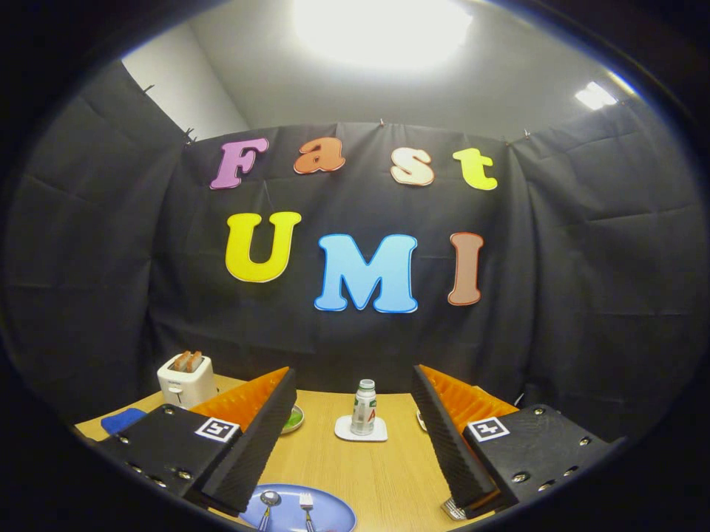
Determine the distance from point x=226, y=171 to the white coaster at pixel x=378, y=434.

46.5 inches

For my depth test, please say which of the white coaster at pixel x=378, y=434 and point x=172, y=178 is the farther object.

point x=172, y=178

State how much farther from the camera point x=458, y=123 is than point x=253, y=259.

25.3 inches

